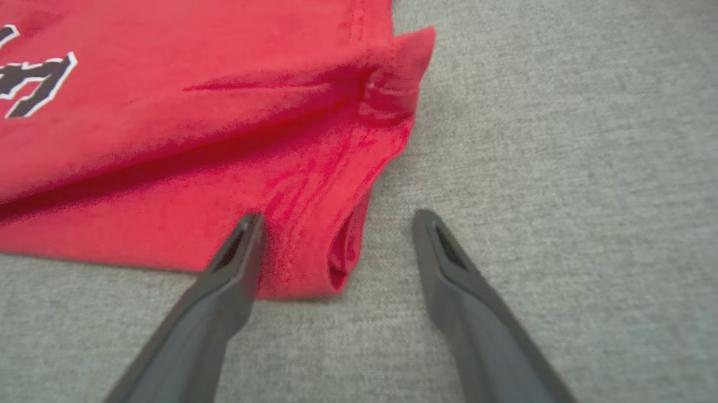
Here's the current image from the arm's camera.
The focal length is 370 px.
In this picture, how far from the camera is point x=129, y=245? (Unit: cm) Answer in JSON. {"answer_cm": 10.6}
